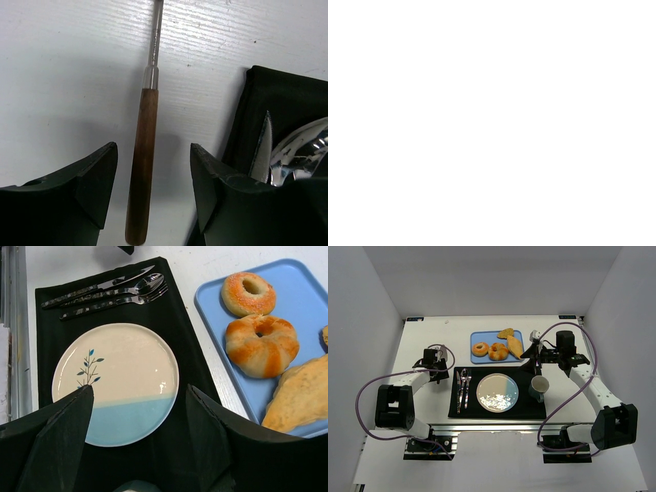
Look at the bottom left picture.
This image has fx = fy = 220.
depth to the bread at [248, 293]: 0.379 meters.
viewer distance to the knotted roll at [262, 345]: 0.325 meters.
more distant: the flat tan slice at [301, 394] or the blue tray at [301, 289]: The blue tray.
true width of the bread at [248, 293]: 0.088 meters.
